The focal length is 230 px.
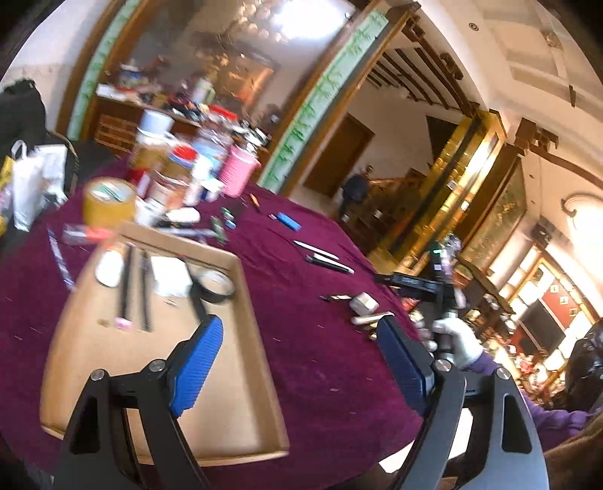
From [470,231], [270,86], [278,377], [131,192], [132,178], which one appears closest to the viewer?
[278,377]

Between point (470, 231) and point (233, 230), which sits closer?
point (233, 230)

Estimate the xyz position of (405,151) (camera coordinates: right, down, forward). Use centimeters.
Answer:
(260.0, -250.3, 488.9)

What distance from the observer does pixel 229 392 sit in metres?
0.20

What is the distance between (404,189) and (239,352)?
4.12 meters

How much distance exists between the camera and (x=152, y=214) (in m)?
0.33

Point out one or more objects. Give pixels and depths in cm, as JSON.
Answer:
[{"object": "cardboard tray", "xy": [260, 362], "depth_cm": 22.3}, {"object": "bench", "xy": [320, 362], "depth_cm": 32.2}]

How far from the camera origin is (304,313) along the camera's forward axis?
402 mm

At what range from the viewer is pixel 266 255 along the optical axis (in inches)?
19.36

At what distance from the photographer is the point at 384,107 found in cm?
424.5

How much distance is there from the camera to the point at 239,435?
166mm

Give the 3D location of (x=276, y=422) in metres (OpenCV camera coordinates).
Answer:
(-0.022, 0.154, 0.170)

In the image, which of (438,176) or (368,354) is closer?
(368,354)

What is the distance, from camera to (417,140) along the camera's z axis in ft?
15.34

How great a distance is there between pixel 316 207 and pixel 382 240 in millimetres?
1922

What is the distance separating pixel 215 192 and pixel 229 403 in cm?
50.2

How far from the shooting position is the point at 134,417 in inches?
4.88

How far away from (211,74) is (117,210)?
1.28m
